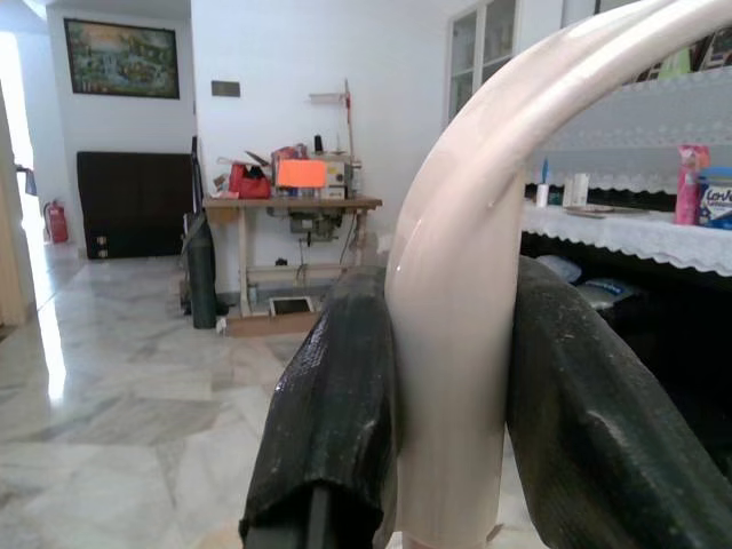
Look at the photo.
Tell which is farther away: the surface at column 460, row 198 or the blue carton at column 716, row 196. The blue carton at column 716, row 196.
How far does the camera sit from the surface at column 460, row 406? 3.0 inches.
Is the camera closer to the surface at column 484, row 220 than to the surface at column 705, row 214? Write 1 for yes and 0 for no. 1
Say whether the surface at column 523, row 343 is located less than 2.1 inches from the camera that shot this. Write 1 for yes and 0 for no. 0
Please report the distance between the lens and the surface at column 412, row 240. 2.7 inches.
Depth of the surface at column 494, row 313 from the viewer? 2.8 inches.
